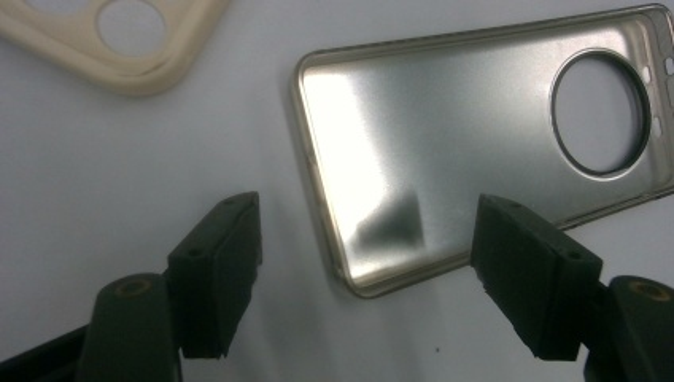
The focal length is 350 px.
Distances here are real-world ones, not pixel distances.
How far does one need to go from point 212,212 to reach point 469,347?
109mm

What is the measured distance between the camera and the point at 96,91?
3.82 inches

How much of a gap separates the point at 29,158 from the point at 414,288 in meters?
0.123

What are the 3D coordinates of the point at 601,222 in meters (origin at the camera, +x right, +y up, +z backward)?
(0.117, -0.014, -0.151)

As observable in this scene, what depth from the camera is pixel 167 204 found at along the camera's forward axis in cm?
10.2

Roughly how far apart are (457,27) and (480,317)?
0.111 metres

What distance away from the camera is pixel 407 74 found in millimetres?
125

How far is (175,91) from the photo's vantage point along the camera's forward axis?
0.338 feet

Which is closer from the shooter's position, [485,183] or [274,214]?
[274,214]

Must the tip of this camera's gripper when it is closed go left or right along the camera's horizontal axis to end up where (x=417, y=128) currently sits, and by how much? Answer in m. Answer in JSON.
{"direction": "right", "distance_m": 0.021}

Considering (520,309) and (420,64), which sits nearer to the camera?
(520,309)

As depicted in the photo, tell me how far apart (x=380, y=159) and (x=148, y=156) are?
7.3 cm

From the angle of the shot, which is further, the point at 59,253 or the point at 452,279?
the point at 452,279

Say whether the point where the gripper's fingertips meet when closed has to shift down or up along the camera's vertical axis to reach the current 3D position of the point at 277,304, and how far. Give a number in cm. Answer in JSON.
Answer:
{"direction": "down", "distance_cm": 3.0}

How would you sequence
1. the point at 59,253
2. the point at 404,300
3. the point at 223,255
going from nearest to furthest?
the point at 223,255, the point at 59,253, the point at 404,300

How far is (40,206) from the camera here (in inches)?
3.67

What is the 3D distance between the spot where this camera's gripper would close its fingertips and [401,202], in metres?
0.018

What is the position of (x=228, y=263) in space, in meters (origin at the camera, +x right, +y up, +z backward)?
(-0.022, -0.015, -0.069)

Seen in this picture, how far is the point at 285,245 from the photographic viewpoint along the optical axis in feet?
0.367

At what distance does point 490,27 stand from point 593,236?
0.326ft

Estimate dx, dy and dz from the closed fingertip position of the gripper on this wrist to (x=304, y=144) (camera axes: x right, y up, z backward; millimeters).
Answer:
(-19, 22, -1)

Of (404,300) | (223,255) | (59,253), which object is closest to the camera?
(223,255)

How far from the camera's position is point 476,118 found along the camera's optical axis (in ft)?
0.437

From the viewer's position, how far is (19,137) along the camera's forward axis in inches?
3.62

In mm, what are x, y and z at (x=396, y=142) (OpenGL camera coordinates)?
(21, 17, -123)

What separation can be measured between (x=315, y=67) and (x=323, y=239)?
0.057 meters

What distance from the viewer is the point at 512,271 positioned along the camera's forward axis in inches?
3.10
